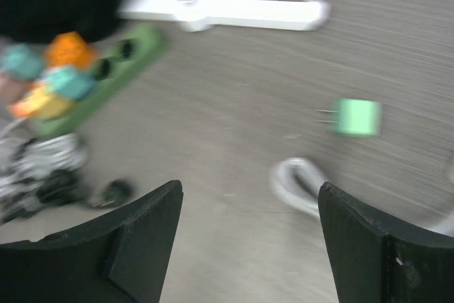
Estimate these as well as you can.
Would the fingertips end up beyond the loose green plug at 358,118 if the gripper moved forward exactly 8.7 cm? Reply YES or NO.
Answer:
NO.
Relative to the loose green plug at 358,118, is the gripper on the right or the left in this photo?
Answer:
Left.
